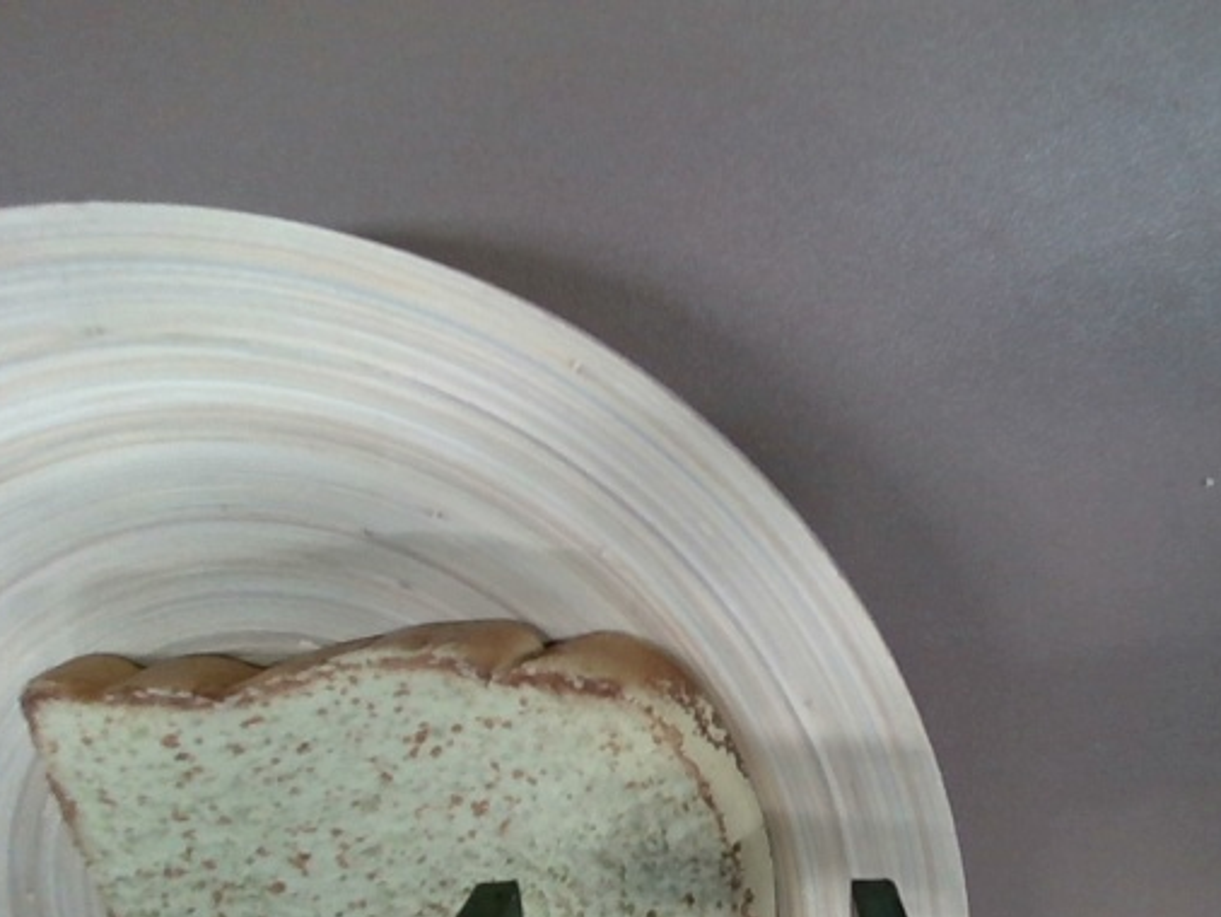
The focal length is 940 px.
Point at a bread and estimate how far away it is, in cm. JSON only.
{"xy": [288, 826], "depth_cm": 18.0}
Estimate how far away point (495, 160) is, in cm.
19.2
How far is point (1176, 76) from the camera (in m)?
0.186
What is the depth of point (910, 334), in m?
0.198
